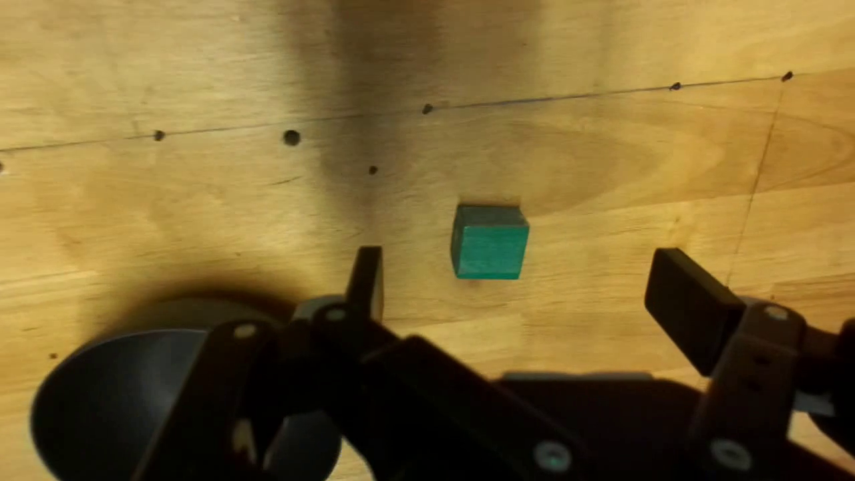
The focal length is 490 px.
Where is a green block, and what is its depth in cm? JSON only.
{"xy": [491, 226], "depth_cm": 28.8}
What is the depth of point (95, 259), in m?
0.30
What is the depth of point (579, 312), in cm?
35.4
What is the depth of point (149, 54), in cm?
25.3
